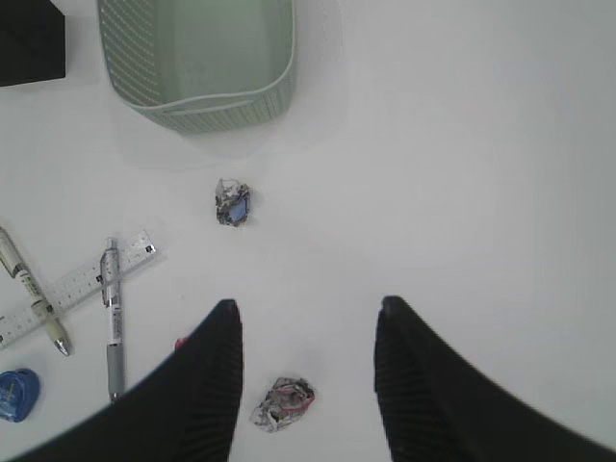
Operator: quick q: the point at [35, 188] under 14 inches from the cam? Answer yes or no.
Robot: No
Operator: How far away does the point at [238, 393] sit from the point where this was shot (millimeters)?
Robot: 113 millimeters
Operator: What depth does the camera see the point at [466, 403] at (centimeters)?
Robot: 7.3 centimeters
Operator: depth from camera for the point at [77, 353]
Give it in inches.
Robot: 16.6 inches
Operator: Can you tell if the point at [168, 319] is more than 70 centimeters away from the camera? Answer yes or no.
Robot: No
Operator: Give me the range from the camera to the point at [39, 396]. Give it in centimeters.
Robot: 41.8 centimeters
